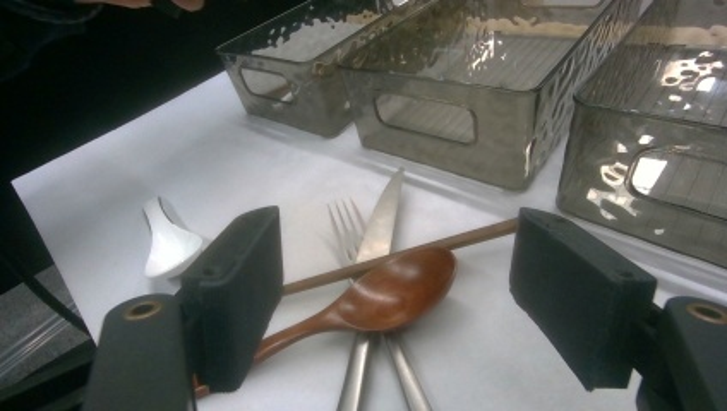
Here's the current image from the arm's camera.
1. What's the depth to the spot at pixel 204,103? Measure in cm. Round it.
49 cm.
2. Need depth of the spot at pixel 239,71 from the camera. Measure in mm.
386 mm.
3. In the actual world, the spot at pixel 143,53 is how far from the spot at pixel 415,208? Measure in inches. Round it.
30 in.
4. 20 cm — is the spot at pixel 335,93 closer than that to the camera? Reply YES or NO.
NO.
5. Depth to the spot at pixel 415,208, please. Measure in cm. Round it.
27 cm.
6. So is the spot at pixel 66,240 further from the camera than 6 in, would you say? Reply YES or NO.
YES.
